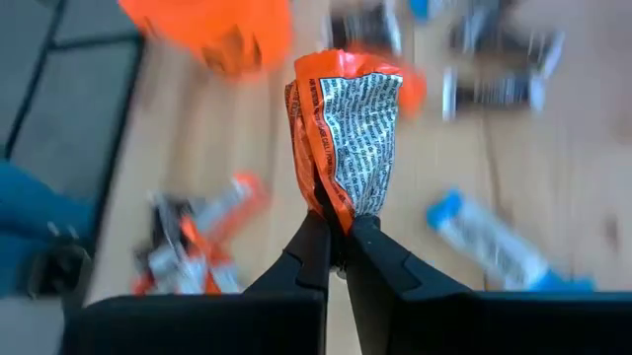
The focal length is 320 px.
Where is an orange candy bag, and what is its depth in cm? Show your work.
Position in the image: (343, 94)
Opposite edges: (310, 208), (369, 54)
Span in pixels = √((369 - 310)² + (208 - 54)²) = 165 px
True span ≈ 5.2 cm
Distance from the camera = focal length · true span / span in pixels = 320 · 5.2 / 165 = 10.1 cm
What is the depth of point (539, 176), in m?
0.242
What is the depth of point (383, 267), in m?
0.068
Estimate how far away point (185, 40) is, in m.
0.267
